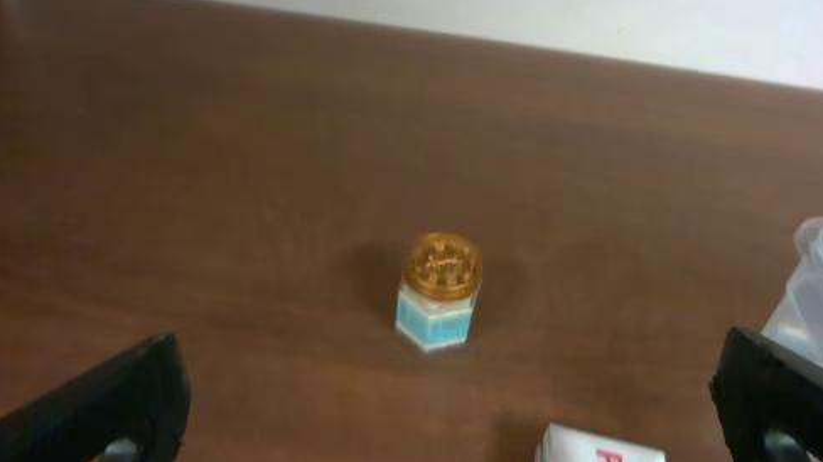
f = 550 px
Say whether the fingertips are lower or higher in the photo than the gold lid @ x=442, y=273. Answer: lower
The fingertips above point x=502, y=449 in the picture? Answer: yes
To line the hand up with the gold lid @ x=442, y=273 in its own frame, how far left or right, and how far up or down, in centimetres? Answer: 0.7 centimeters left, 9.3 centimeters down
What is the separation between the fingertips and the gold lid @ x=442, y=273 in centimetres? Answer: about 17.5 centimeters
